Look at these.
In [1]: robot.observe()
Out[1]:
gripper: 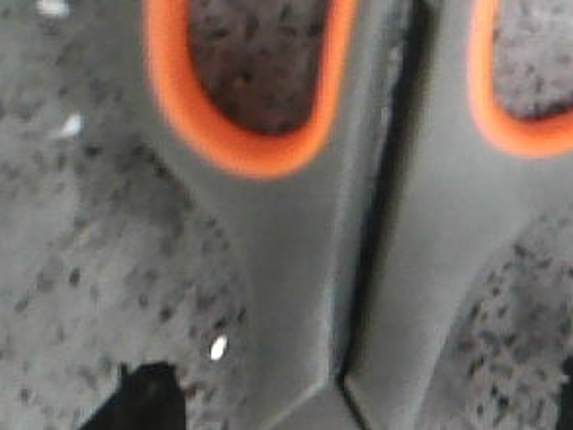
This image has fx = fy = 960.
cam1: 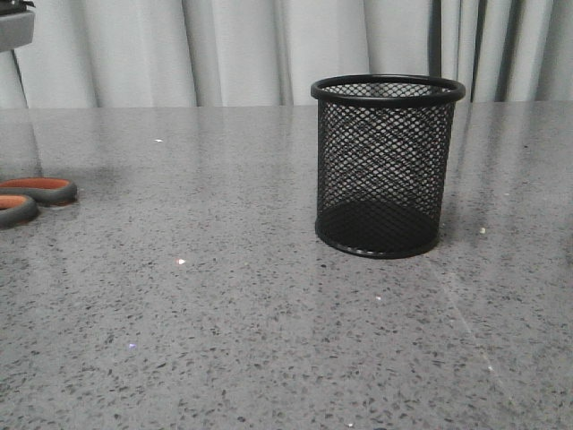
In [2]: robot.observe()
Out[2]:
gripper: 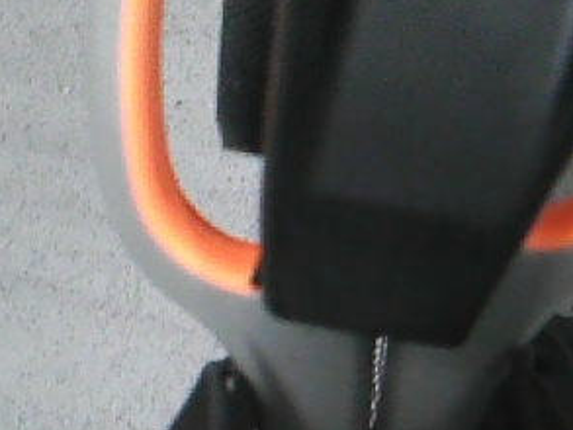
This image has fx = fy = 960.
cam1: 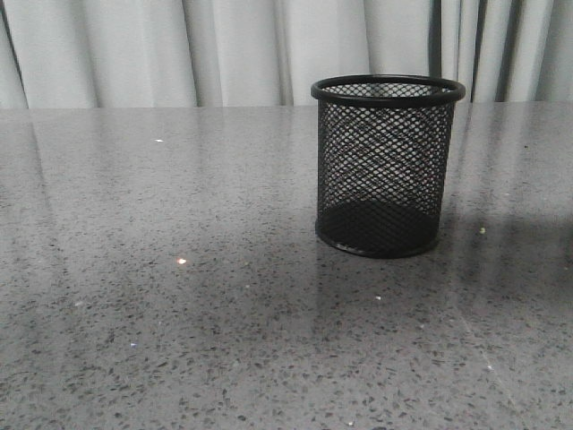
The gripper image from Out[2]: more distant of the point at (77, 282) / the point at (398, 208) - the point at (77, 282)
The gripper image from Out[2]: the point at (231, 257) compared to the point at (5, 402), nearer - the point at (231, 257)
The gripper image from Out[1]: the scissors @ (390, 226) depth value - 0.126m
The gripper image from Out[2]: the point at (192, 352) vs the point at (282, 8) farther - the point at (192, 352)
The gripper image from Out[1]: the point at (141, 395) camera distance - 0.106m
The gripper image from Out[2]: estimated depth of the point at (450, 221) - 0.074m
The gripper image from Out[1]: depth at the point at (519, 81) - 0.127m
